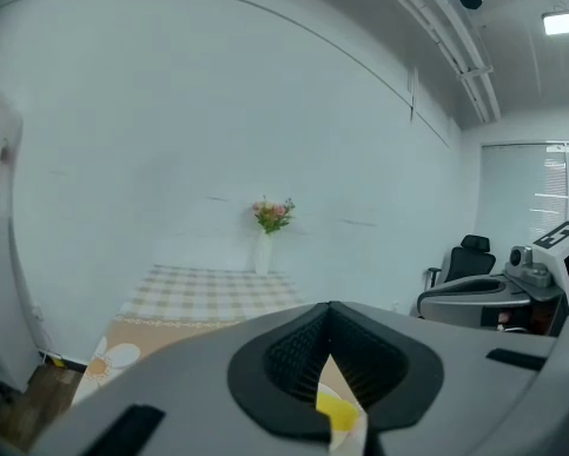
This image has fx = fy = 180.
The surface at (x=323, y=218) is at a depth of 967 millimetres.
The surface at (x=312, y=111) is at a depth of 839 millimetres.
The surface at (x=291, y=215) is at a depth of 903 millimetres.
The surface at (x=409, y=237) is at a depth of 1281 millimetres.
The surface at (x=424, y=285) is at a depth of 1529 millimetres.
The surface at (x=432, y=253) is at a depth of 1493 millimetres.
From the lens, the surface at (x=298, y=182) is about 887 millimetres away.
